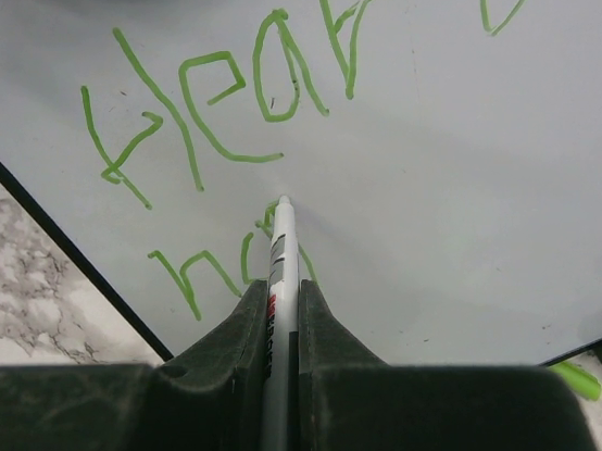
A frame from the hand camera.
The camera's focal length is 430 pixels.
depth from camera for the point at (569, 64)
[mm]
Maybe 174 mm.

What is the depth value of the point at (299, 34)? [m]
Maybe 0.154 m.

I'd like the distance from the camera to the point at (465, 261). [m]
It's 0.217 m away.

